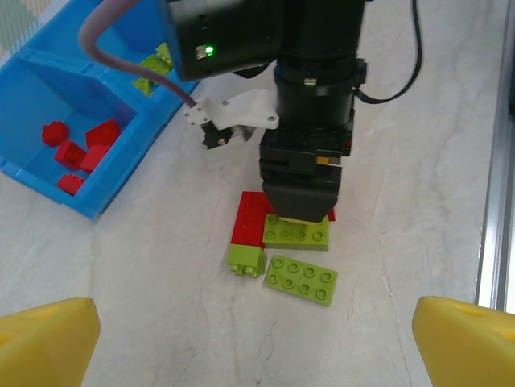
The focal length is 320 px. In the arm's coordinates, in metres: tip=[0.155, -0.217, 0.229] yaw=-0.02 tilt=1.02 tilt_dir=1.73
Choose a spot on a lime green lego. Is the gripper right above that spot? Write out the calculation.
Lime green lego: at (311, 282)
Where the gripper would land: (323, 358)
Gap right in the image: about -0.002 m
Gap up in the image: about 0.063 m
Image right, in the arm's axes = (cos(yaw), sin(yaw)) = (cos(-0.02), sin(-0.02)) = (1.000, -0.020)
Image up, in the arm's axes = (-sin(yaw), cos(yaw)) = (0.020, 1.000)
Move = gap right * image right + gap up * image up = -0.002 * (1.000, -0.020) + 0.063 * (0.020, 1.000) = (-0.001, 0.063) m
Target = tip + move = (0.155, -0.217) + (-0.001, 0.063) = (0.154, -0.154) m
Length of the move = sqrt((-0.001)^2 + 0.063^2) = 0.063 m
Lined up (within 0.02 m)? 0.063 >= 0.02, so no
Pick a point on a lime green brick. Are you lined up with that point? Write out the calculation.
Lime green brick: at (245, 260)
Where the gripper would land: (323, 358)
Gap right in the image: about -0.060 m
Gap up in the image: about 0.083 m
Image right, in the arm's axes = (cos(yaw), sin(yaw)) = (cos(-0.02), sin(-0.02)) = (1.000, -0.020)
Image up, in the arm's axes = (-sin(yaw), cos(yaw)) = (0.020, 1.000)
Move = gap right * image right + gap up * image up = -0.060 * (1.000, -0.020) + 0.083 * (0.020, 1.000) = (-0.058, 0.084) m
Target = tip + move = (0.155, -0.217) + (-0.058, 0.084) = (0.097, -0.133) m
Length of the move = sqrt((-0.058)^2 + 0.084^2) = 0.102 m
Lined up (within 0.02 m)? 0.102 >= 0.02, so no
